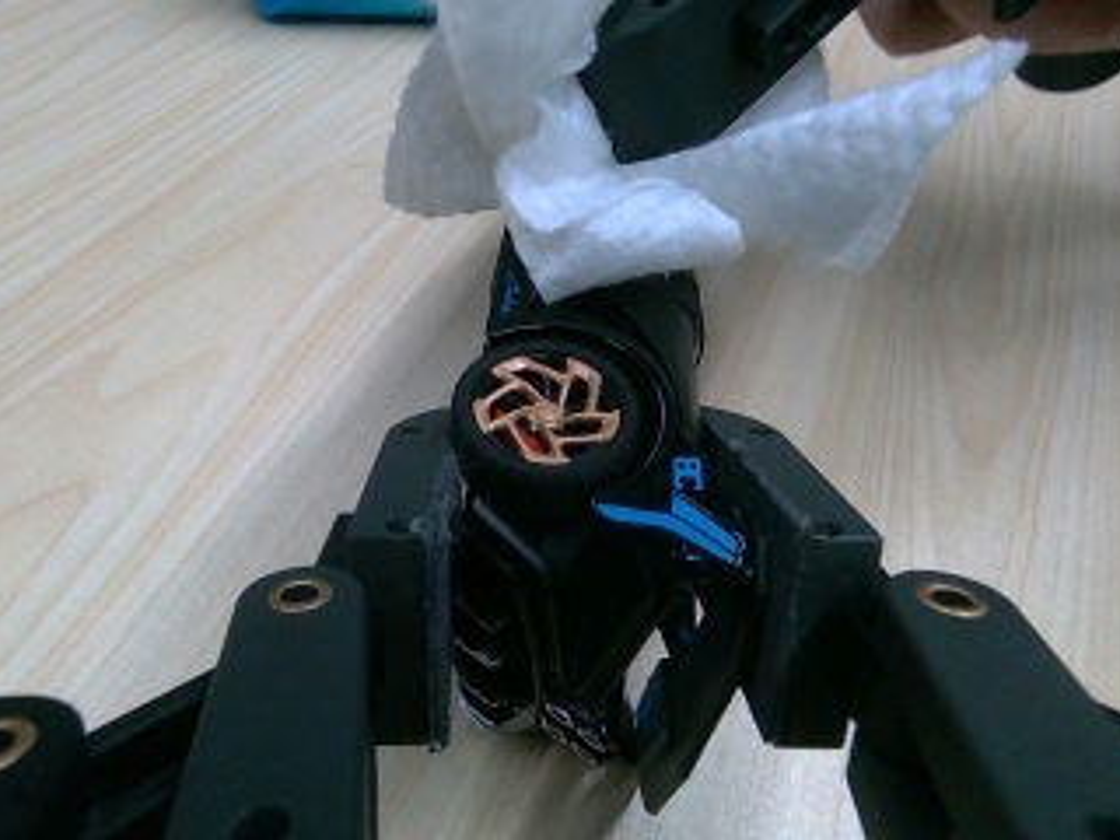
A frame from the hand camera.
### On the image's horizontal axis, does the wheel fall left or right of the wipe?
left

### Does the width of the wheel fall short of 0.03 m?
yep

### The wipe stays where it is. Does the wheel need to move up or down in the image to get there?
up

